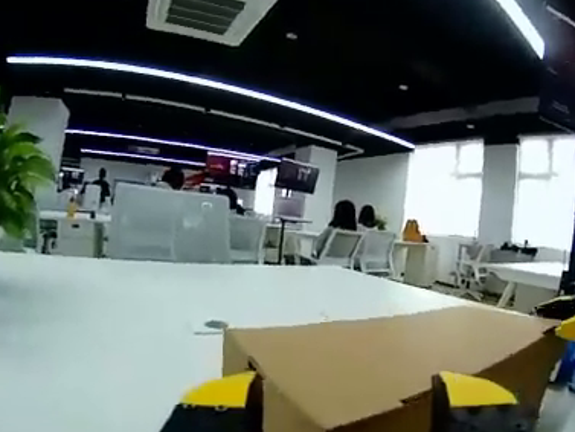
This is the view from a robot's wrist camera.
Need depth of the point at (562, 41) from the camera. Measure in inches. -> ~21.2 inches
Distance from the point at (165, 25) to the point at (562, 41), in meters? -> ~2.798 meters
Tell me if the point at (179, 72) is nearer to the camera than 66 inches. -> no
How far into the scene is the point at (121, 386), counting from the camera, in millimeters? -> ~262 millimeters
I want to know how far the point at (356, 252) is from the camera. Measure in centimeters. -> ~316.6 centimeters
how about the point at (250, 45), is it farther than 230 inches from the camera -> no
